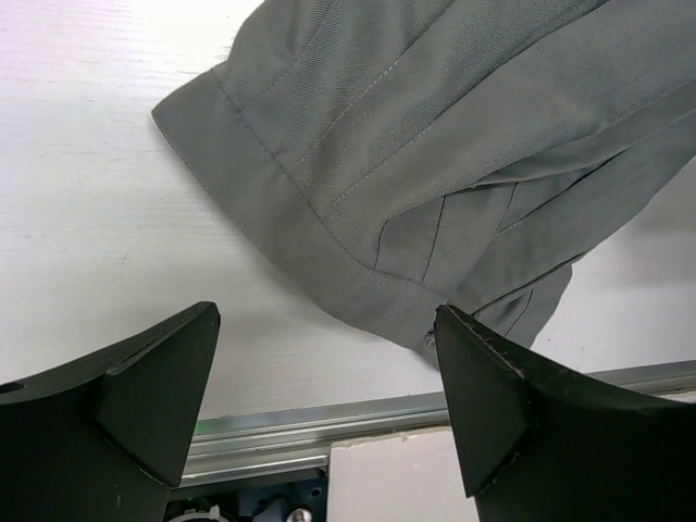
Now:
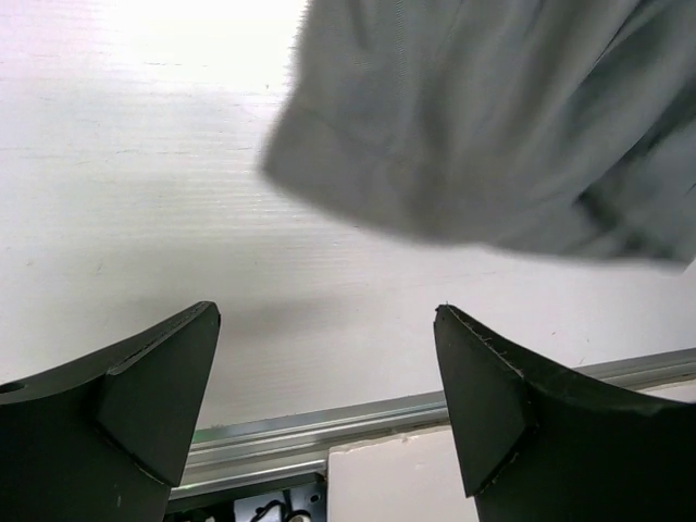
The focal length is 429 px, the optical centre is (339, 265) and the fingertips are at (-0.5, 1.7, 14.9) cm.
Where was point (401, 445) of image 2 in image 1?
[401, 443]
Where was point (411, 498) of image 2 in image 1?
[410, 498]
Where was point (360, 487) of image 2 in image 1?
[360, 485]
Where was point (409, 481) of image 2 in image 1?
[408, 480]
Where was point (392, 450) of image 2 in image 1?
[392, 448]
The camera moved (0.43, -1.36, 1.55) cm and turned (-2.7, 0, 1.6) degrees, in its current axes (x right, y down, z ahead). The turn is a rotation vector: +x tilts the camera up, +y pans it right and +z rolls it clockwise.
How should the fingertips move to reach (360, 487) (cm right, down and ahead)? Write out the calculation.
Match in image 1: (360, 485)
Lens distortion: small
Without the rotation = (360, 485) rotated by (2.7, 0, -1.6) degrees = (365, 459)
Shift in y = 459 - 487 = -28 px
Pixels from centre = 459 - 265 = 194 px
Depth = (focal length * move down - pixels from centre * move ahead) / shift = (429 * (-1.36) - 194 * 1.55) / (-28) = (-583.44 - 300.7) / (-28) = -884.14 / (-28) = 31.6 cm
Right of the camera ≈ 1.5 cm
Down from the camera ≈ 16.6 cm
From the fingertips = (right, down, depth) - fingertips = (1.5, 16.6, 31.6) - (-0.5, 1.7, 14.9) = (2.0, 14.9, 16.7) cm
If I closed now, would that point be between the fingertips? no
